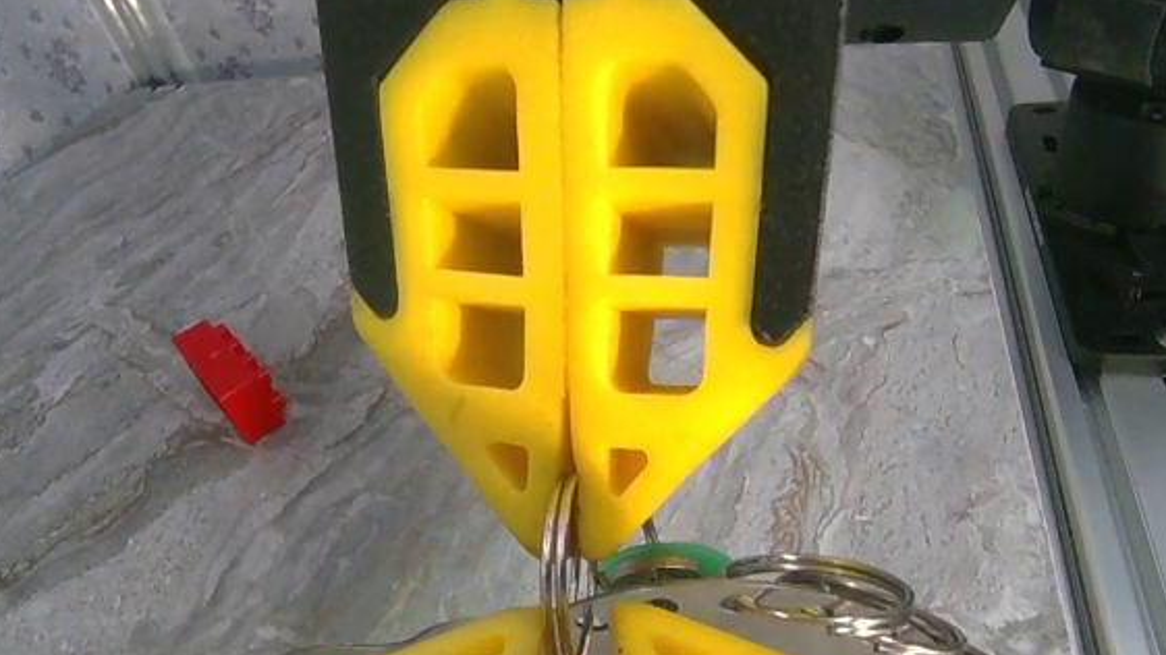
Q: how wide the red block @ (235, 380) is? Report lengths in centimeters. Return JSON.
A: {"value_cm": 2.4}
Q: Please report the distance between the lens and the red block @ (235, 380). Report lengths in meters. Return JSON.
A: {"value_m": 0.360}
